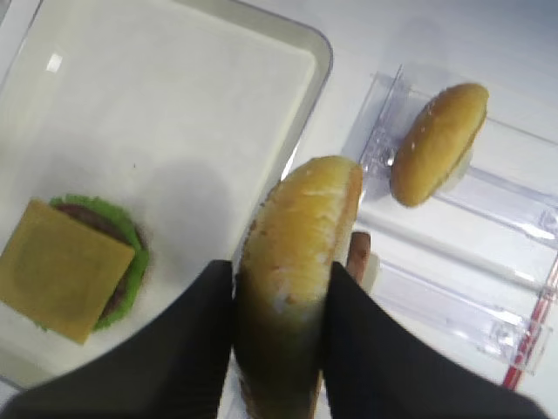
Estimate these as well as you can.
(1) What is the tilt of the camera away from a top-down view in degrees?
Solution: about 7 degrees
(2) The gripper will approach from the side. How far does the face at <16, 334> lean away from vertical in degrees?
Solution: about 86 degrees
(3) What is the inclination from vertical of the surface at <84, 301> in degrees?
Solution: about 87 degrees
